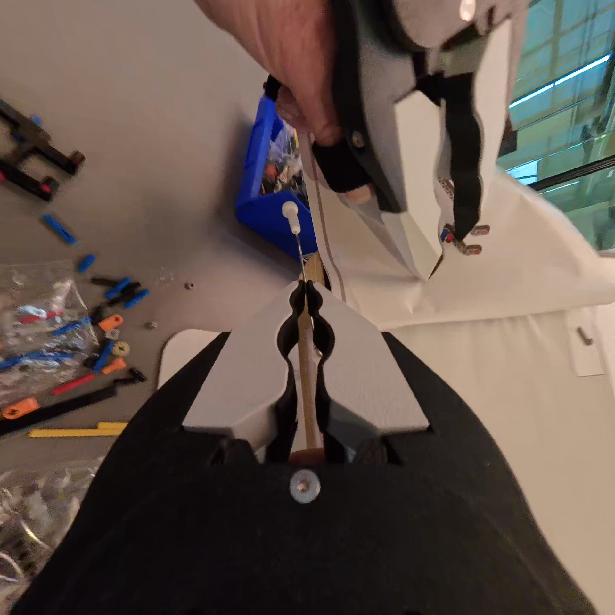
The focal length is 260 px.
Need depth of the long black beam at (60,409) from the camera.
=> 18.5 centimeters.
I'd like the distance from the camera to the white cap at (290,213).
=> 17.8 centimeters.
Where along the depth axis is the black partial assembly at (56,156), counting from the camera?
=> 20.3 centimeters.
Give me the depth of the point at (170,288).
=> 26.5 centimeters.
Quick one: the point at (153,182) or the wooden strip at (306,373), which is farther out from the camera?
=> The point at (153,182).
